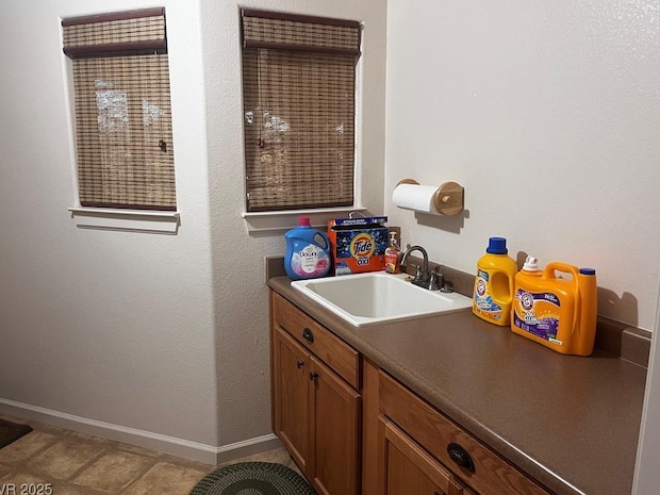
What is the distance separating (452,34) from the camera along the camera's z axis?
6.08 ft

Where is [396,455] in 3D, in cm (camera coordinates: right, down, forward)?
(18, 55, 135)

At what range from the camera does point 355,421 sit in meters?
1.56

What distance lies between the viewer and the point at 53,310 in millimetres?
2464

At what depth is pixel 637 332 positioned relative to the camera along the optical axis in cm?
127

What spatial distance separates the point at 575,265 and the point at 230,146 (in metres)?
1.35

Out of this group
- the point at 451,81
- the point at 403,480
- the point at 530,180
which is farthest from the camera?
the point at 451,81

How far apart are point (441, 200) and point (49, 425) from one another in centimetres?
224

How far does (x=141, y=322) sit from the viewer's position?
231 centimetres

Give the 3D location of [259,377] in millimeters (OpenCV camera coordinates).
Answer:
(-319, 585, 2298)

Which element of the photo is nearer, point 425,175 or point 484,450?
point 484,450

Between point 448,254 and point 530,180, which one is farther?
point 448,254

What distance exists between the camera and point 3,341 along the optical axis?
261 centimetres

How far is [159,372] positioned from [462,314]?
56.0 inches

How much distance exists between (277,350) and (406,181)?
90 cm

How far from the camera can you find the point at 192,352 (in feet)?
7.36

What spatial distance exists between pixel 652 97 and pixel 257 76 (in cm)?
144

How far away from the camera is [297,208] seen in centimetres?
227

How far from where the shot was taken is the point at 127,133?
2.20 metres

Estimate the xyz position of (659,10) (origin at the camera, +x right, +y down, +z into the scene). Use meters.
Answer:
(0.76, -0.55, 1.18)

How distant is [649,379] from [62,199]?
7.83ft

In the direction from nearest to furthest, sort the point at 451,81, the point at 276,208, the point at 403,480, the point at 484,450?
the point at 484,450, the point at 403,480, the point at 451,81, the point at 276,208

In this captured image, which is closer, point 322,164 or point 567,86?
point 567,86
